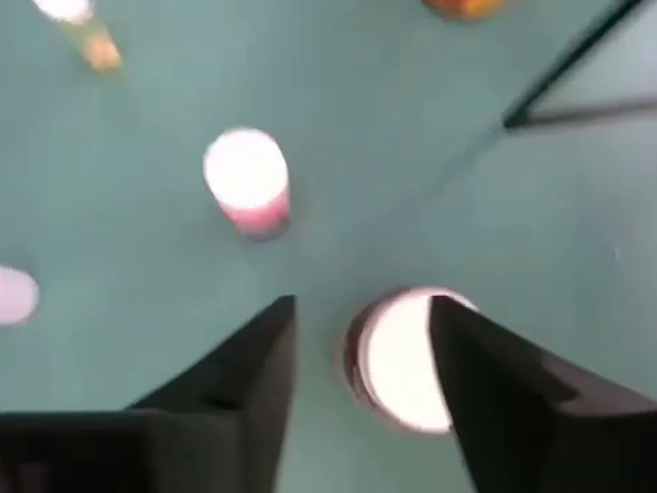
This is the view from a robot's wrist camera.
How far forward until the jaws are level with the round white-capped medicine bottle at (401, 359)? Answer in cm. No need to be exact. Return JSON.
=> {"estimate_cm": 4}
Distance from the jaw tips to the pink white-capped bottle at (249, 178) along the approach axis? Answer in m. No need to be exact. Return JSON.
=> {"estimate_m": 0.11}
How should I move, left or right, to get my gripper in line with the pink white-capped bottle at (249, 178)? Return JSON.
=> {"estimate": "left"}
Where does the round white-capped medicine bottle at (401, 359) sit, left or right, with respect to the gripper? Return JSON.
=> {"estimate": "right"}
